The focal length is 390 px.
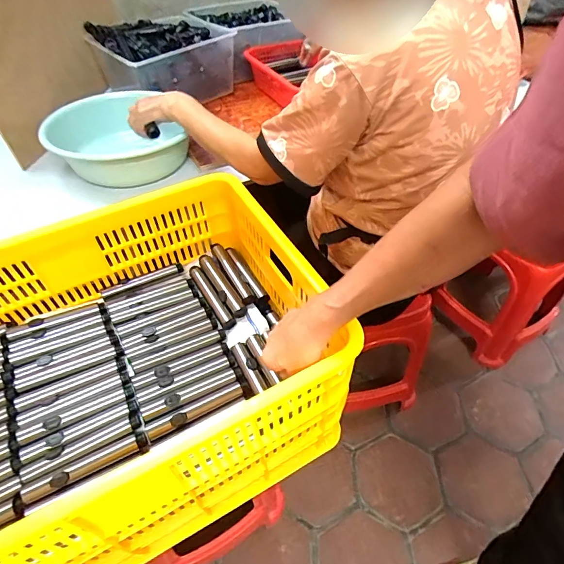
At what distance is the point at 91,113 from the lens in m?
0.865

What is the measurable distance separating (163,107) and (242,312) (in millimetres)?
409

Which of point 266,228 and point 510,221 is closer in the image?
point 510,221

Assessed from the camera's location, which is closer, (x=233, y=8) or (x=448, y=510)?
(x=448, y=510)

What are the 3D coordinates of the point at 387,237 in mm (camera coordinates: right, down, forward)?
(106, -45, 393)

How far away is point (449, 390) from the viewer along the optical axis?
1.224 metres

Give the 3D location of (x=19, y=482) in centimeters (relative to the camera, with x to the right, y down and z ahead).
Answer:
(-32.8, 25.1, 48.7)

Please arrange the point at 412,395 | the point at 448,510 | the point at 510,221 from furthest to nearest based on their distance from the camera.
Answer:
1. the point at 412,395
2. the point at 448,510
3. the point at 510,221

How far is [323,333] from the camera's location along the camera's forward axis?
417mm

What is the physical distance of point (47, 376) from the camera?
1.925ft

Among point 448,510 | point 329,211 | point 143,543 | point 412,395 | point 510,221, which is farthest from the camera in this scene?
point 412,395

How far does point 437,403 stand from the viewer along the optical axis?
1.216 m

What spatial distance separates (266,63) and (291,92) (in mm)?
106

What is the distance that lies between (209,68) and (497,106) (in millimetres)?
677

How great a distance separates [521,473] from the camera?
40.59 inches

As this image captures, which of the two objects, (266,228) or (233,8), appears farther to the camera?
(233,8)

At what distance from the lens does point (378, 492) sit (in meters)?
1.005

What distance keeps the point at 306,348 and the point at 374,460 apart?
2.556ft

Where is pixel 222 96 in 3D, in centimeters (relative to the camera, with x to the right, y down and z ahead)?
(-15.9, -49.7, 104.6)

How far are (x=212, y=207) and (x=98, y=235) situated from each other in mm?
197

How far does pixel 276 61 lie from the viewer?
105.8 centimetres

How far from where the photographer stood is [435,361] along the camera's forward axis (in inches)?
50.17

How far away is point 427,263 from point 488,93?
30.6 cm
